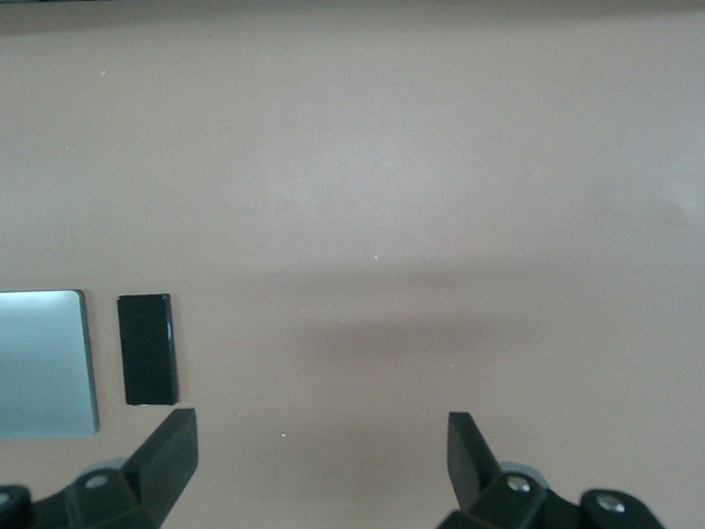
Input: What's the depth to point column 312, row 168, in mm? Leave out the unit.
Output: 560
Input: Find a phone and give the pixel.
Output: column 149, row 348
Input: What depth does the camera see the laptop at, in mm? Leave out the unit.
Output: 592
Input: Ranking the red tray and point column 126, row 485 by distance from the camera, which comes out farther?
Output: can't see any red tray
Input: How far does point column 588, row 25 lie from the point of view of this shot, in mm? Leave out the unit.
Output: 529
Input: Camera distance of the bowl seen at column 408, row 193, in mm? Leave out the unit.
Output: not in frame
